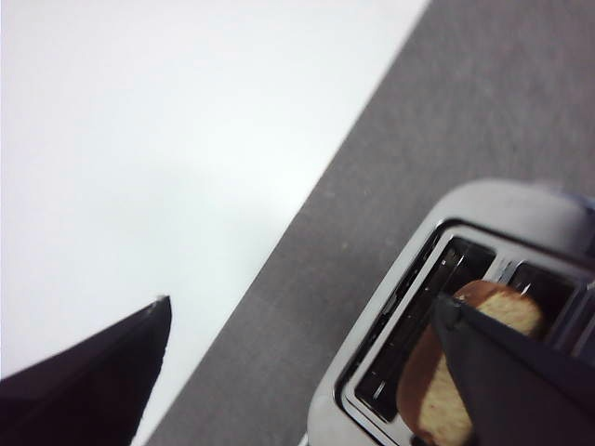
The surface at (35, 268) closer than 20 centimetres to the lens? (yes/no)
no
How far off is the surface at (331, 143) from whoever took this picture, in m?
0.721
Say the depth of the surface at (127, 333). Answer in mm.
103
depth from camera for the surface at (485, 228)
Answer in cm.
31.0
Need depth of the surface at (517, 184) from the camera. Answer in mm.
313
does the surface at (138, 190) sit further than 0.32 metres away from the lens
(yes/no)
yes
